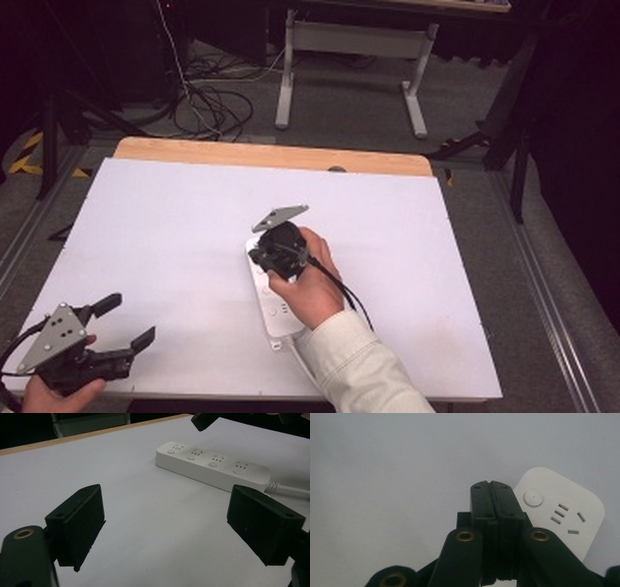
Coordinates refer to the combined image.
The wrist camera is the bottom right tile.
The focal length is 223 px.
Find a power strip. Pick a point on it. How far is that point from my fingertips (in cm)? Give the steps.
Where the fingertips would meet: at (482, 498), depth ≈ 11.2 cm
Power strip: at (567, 511), depth ≈ 16.8 cm
Forward = object depth - fingertip depth = 16.8 - 11.2 = 5.6 cm
Right of the fingertips ≈ 6.8 cm
Down from the fingertips ≈ 1.3 cm
Straight-line distance = sqrt(forward^2 + right^2 + down^2) = sqrt(5.6^2 + 6.8^2 + 1.3^2) = 8.9 cm
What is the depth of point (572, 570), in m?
0.055
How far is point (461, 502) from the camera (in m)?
0.209
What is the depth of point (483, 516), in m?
0.073
